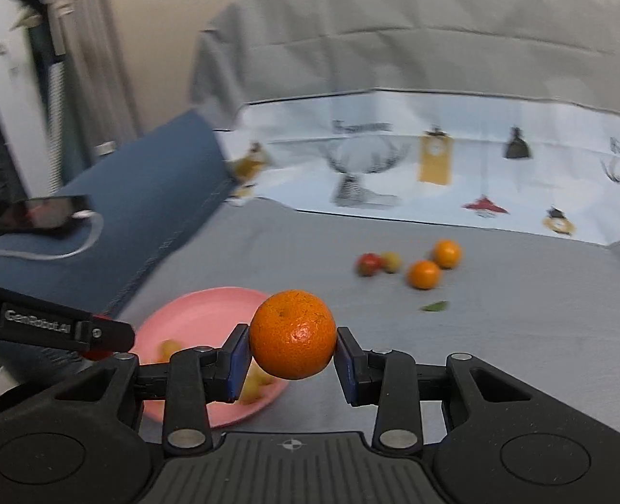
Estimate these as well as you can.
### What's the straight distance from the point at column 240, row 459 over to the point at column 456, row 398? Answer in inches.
2.1

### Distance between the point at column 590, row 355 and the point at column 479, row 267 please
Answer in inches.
7.9

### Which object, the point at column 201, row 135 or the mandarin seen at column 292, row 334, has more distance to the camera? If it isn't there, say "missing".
point at column 201, row 135

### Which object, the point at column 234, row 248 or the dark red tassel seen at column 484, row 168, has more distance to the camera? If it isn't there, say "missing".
missing

